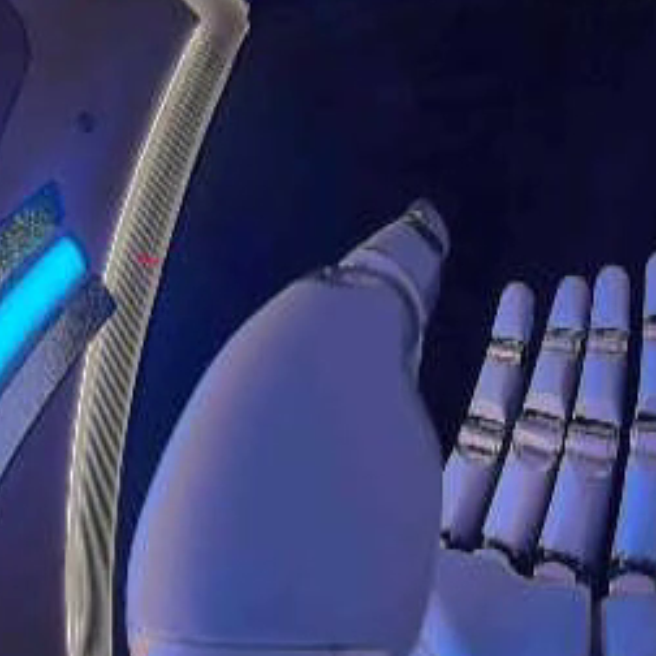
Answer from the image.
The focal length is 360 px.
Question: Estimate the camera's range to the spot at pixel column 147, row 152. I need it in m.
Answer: 1.34 metres.

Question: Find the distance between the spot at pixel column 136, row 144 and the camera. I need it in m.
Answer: 1.33 metres.

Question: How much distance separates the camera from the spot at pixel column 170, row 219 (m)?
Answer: 1.37 metres.

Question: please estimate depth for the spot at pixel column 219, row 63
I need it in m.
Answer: 1.48 metres.

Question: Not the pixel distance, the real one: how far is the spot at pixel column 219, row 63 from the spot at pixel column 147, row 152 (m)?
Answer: 0.48 metres.

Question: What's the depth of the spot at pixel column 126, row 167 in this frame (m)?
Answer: 1.31 metres.

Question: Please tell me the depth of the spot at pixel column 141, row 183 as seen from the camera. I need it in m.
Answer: 1.33 metres.

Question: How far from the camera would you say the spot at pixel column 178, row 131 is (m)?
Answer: 1.40 metres.

